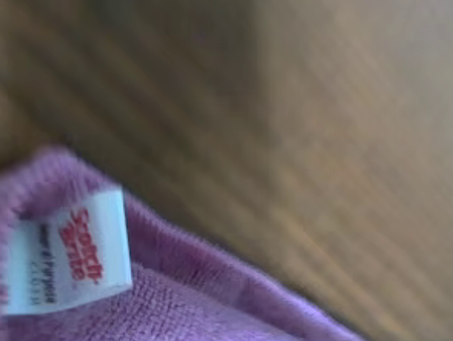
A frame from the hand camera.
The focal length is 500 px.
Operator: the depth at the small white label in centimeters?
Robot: 12.7 centimetres
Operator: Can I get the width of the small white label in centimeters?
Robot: 3.1 centimetres
